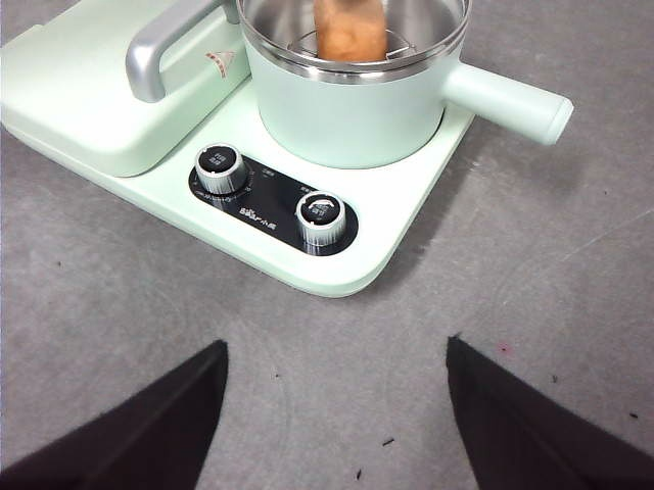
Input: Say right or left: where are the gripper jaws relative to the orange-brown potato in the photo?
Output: left
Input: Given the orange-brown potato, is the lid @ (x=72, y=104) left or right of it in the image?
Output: left
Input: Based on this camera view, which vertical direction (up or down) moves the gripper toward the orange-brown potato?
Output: up
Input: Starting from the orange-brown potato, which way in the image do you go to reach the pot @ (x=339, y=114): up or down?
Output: down
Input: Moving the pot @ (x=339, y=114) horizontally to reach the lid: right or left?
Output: left
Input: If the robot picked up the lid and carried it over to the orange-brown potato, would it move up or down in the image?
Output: up
